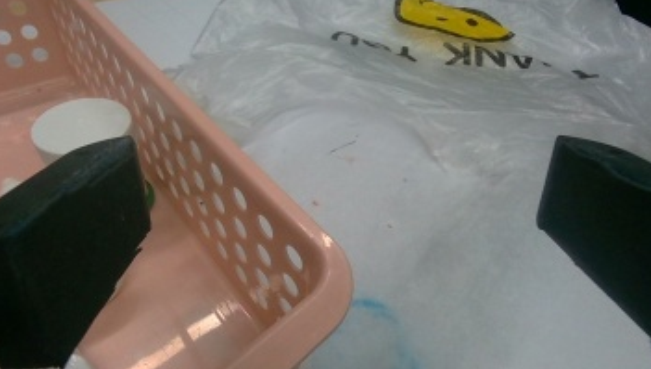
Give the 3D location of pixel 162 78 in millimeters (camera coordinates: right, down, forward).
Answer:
(-65, -42, 160)

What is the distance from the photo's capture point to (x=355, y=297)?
0.642ft

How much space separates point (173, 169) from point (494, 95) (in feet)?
0.846

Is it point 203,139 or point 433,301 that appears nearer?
point 203,139

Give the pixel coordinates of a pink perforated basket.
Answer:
[301, 251]

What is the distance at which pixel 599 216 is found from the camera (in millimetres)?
71

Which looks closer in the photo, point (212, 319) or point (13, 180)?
point (212, 319)

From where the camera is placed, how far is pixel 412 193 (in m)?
0.244

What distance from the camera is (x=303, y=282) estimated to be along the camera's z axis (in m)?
0.128

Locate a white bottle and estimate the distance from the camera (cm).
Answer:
(76, 125), 17.5 cm

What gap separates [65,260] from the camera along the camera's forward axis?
0.062 m

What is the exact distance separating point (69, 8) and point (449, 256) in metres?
0.246

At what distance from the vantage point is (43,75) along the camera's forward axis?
27.2cm

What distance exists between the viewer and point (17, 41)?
253mm

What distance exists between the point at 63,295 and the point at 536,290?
212 millimetres

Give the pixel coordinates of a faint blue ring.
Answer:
[375,343]

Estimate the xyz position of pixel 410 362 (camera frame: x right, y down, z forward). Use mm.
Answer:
(37, 78, 177)

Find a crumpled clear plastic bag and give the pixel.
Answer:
(447,73)

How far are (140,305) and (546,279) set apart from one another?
0.662 feet

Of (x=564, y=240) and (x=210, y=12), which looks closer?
(x=564, y=240)

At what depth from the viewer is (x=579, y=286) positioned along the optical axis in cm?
21.1
